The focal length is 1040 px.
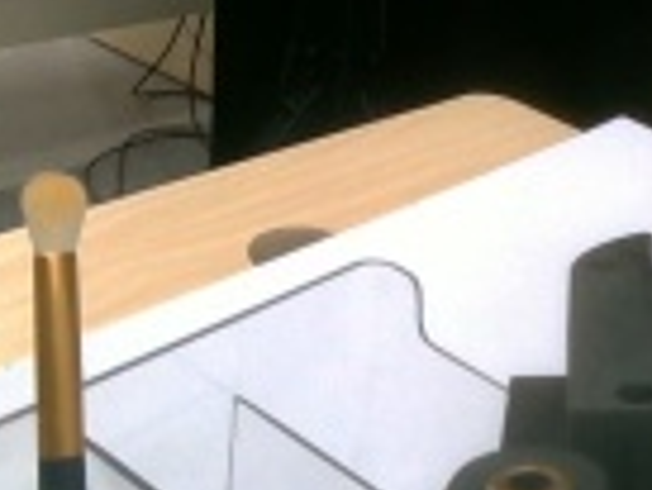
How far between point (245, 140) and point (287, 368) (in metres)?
1.31

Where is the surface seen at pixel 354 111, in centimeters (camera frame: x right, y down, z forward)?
(4.7, -19.5, 155.2)

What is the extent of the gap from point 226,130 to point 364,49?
0.739 feet

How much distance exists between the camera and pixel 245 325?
0.23 m

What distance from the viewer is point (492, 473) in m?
0.07

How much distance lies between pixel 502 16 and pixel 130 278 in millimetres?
985

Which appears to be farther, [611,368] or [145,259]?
[145,259]

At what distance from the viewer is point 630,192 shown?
532mm

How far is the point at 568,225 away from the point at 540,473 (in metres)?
0.43

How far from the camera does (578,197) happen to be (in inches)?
20.42

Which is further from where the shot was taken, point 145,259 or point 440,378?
point 145,259

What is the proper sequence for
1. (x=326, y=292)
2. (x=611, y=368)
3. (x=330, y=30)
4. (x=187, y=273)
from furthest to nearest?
(x=330, y=30) → (x=187, y=273) → (x=326, y=292) → (x=611, y=368)

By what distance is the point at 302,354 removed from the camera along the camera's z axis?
246 millimetres

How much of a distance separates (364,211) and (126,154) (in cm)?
153.9

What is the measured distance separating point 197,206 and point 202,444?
0.955ft

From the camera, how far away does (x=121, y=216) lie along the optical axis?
1.643 ft

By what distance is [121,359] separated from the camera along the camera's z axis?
37.6 cm

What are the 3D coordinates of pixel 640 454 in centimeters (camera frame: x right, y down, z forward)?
(2.3, 1.6, 7.4)

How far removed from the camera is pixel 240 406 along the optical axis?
236mm

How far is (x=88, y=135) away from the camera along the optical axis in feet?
6.61

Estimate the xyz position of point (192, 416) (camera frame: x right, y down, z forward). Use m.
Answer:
(-0.026, 0.036, 0.229)

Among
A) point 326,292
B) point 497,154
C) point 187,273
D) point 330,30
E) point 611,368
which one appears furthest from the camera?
point 330,30
